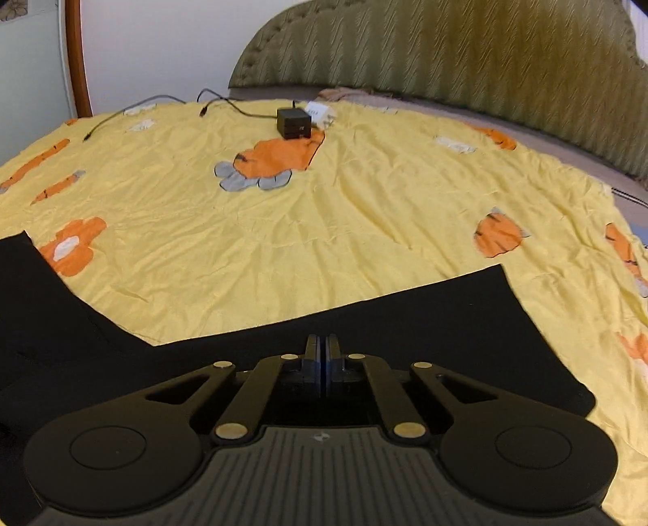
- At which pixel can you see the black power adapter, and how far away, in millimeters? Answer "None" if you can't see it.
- (294, 123), 412 mm
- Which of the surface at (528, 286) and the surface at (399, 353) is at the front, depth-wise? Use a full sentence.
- Depth-wise, of the surface at (528, 286) and the surface at (399, 353), the nearer is the surface at (399, 353).
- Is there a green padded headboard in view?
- Yes.
